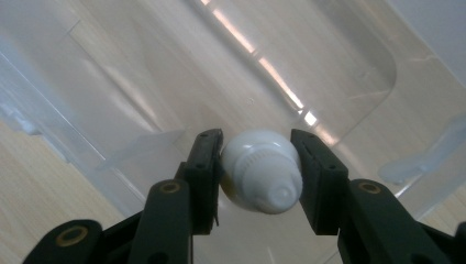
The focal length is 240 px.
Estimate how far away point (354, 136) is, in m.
0.193
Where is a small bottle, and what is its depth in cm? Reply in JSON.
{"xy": [262, 169], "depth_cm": 7.5}
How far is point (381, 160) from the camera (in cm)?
19.4
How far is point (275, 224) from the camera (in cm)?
19.8
